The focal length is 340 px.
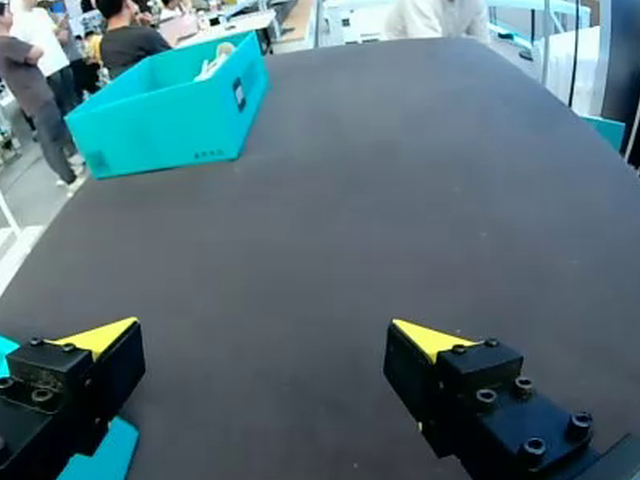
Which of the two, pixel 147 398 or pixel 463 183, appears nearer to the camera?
pixel 147 398

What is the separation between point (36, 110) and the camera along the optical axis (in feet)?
5.361

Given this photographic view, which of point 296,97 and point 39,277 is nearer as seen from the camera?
point 39,277

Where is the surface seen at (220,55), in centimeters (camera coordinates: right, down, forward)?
(-21.5, -41.3, 66.5)

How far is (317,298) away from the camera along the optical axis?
0.315m

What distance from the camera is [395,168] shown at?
17.45 inches

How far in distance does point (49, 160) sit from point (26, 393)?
2.708m

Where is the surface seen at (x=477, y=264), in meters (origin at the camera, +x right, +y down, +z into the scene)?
(0.157, 0.028, 0.315)

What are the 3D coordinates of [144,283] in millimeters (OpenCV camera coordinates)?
(-195, 54, 348)

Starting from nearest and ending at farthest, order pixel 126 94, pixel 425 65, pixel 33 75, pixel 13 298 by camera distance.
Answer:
pixel 13 298 < pixel 126 94 < pixel 425 65 < pixel 33 75

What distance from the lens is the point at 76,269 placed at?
37.4 cm

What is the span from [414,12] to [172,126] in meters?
1.106

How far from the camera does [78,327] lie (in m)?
0.306

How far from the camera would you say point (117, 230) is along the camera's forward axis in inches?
16.72

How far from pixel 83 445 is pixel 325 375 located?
217 millimetres

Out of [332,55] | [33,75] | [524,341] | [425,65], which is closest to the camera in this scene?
[524,341]

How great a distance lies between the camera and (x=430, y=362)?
0.085 meters

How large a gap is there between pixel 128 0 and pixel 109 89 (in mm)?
1336

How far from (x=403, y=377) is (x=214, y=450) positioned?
0.193 metres

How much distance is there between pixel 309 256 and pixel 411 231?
11.2cm

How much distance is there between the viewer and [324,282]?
328mm

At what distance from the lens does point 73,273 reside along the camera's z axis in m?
0.369
